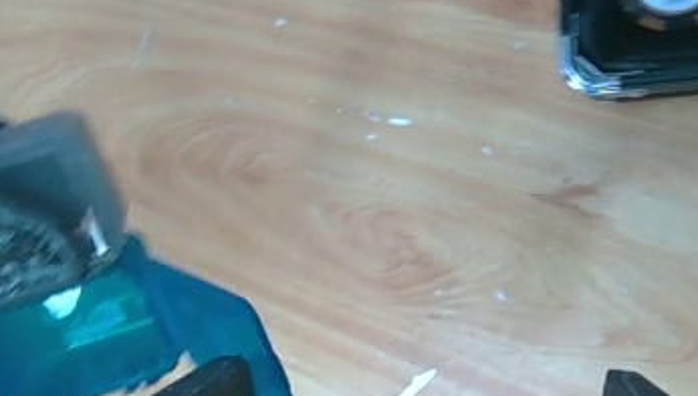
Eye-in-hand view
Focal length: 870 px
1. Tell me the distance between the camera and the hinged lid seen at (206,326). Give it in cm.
18.0 cm.
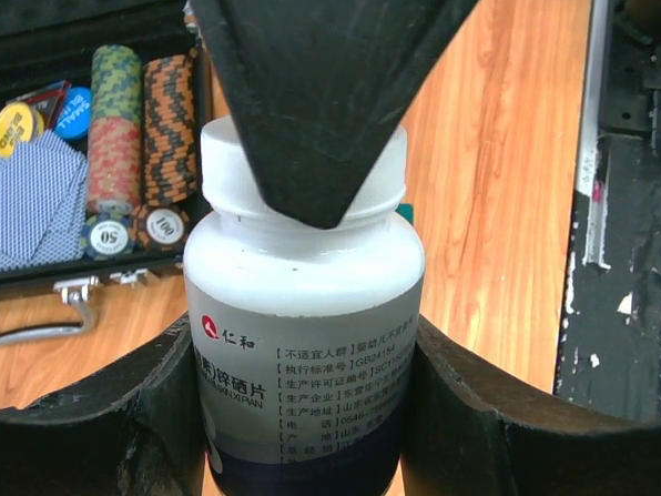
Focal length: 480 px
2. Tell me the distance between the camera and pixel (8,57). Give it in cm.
39.5 cm.
